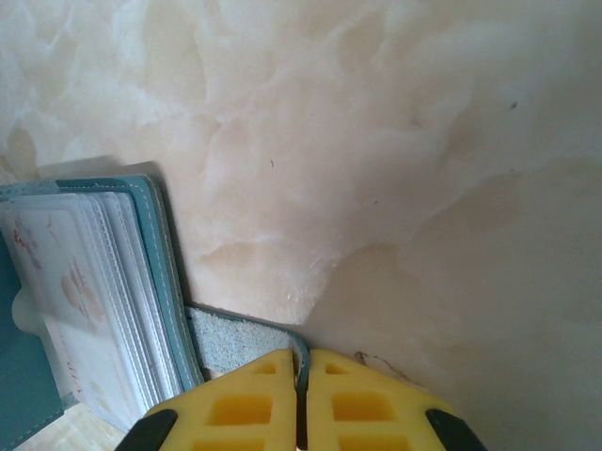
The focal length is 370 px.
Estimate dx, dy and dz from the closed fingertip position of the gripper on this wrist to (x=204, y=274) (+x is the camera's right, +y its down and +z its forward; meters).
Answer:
(-0.028, -0.022, 0.013)

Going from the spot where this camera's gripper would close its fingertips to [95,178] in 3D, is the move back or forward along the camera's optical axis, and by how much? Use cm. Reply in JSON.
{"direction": "forward", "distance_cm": 2.2}

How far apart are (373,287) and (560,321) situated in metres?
0.032

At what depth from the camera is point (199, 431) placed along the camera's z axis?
5.8 cm

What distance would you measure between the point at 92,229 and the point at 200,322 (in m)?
0.041

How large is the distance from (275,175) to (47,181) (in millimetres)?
92

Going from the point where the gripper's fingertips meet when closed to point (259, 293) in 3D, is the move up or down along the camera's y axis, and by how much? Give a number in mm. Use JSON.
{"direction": "up", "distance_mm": 19}

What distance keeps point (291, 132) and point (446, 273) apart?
4.1cm

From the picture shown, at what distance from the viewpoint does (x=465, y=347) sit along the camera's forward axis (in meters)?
0.070

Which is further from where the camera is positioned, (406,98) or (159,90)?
(159,90)

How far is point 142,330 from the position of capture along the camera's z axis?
0.110m

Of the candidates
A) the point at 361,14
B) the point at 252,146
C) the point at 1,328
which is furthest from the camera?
the point at 1,328

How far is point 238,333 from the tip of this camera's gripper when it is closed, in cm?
2.2

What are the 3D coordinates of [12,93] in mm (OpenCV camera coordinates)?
(-107, -51, 136)

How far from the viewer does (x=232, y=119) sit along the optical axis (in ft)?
0.274

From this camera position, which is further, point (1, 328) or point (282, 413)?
point (1, 328)

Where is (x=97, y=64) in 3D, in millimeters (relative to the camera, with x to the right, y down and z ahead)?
(-58, -47, 104)

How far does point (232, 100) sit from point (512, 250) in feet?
0.207

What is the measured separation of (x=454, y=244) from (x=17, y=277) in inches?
6.47

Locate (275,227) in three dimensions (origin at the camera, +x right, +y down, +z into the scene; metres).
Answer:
(-0.006, 0.000, 0.087)

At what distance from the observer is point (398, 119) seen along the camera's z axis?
64mm

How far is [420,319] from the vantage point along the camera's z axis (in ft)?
0.241

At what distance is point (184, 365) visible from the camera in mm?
112

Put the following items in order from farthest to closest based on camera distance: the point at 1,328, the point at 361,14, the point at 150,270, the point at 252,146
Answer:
the point at 1,328
the point at 150,270
the point at 252,146
the point at 361,14

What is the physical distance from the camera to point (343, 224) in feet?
0.250

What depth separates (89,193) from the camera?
104 mm

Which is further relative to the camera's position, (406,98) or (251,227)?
(251,227)
